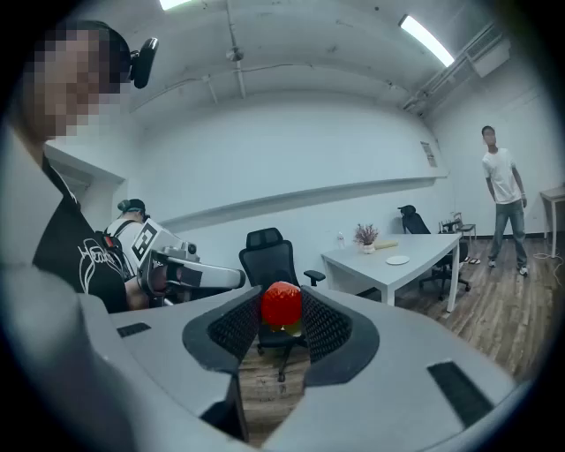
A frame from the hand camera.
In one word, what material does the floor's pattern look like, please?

Wood

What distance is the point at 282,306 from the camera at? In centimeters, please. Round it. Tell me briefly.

The depth of the point at 282,306 is 9 cm.

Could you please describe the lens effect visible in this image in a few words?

Wide fisheye distortion with dark corners

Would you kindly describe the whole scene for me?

A gripper holds a rounded red object between its dark, textured jaws in a room with pale walls. Behind it are black office chairs and a white table with a plant and a white plate-like item on it. One person with a blurred face is close by on the left, another is bent over behind them, and a third stands on the right in a white T-shirt.

